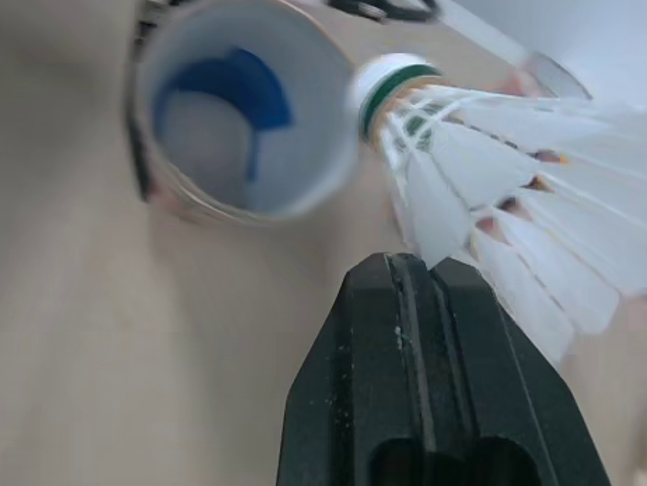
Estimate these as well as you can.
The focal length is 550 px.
**The surface at (39, 294) and the surface at (430, 338): which is further from the camera?**
The surface at (39, 294).

**Need depth of the surface at (189, 384) from the camera. Round it.**
~24 cm.

**What distance separates the surface at (457, 384) from the camera? Round it.**
~6 cm.

**What's the distance from my viewpoint to the surface at (318, 437)? Round it.**
~6 cm.

**What's the depth of the surface at (541, 404) in this frame? Round it.**
~6 cm.

